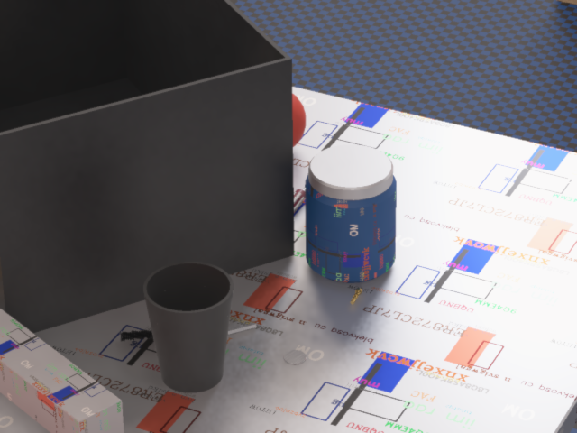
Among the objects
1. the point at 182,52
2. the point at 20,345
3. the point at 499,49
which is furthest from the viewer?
the point at 499,49

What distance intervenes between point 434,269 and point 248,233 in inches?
7.25

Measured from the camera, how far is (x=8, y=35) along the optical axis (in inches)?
96.70

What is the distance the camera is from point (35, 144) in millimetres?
2055

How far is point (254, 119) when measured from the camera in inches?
84.87

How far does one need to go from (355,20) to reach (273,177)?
2.147m

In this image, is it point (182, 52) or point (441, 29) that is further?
point (441, 29)

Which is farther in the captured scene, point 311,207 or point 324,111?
point 324,111

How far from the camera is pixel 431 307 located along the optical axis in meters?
2.185

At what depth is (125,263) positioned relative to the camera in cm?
216.8

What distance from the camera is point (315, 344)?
7.013 ft

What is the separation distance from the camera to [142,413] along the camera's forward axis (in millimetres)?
2053

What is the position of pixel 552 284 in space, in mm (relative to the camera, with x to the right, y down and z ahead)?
(253, 65, 2214)

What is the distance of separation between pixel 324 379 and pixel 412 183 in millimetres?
344

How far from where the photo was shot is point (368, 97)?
407.5 cm

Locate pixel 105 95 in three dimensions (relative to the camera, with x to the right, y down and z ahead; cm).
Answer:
(-20.0, -13.3, 252.2)

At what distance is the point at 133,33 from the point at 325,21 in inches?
72.51
